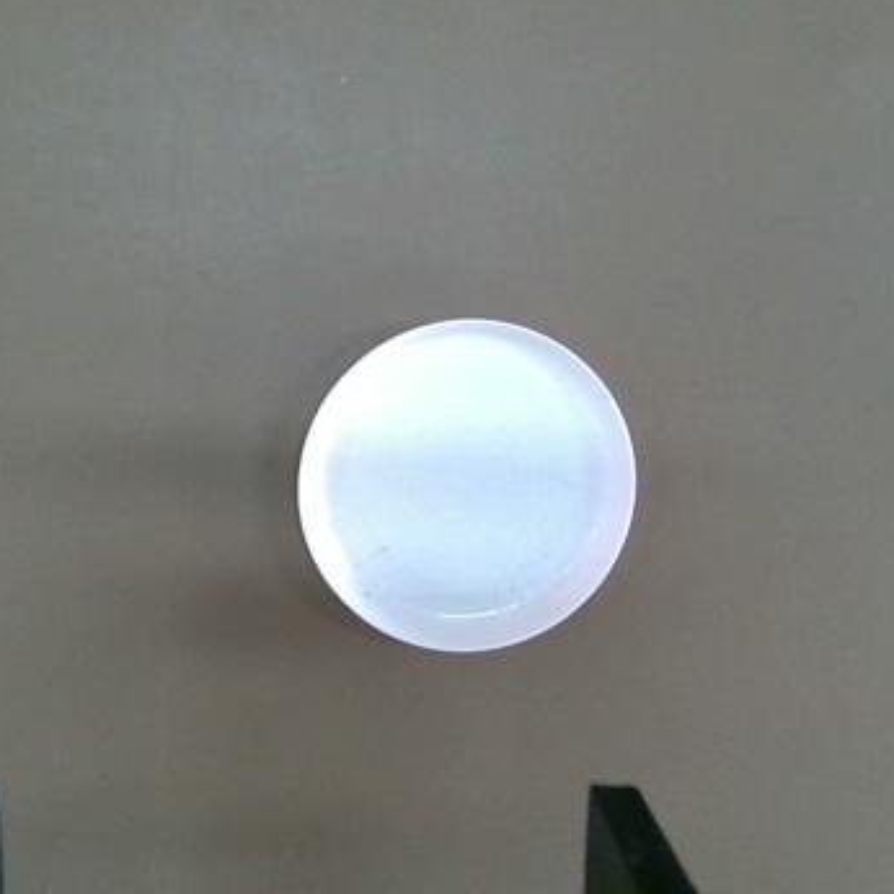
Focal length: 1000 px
Is my end effector aligned on the white plate at <466, 481> inside 3.4 cm?
A) No
B) Yes
A
Report the distance the white plate at <466, 481> lies ahead of the fingertips along the gripper's heading.
A) 16.2 cm
B) 62.7 cm
C) 39.9 cm
D) 25.4 cm
C
